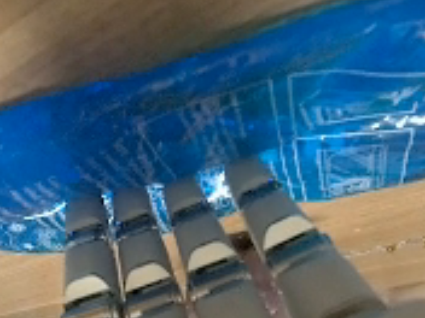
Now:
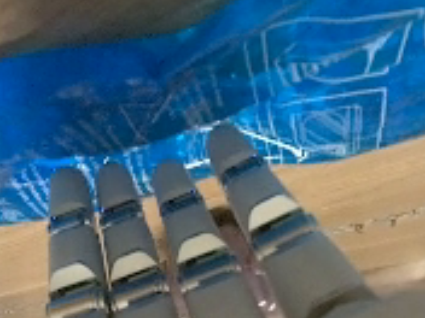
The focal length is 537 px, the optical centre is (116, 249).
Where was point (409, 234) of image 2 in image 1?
out of view
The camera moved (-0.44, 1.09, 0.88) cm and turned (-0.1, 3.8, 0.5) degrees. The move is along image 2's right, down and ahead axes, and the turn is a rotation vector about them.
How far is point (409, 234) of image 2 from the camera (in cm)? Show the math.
Same point in image 1: out of view, so can't triangulate
Depth by eye: about 44.8 cm
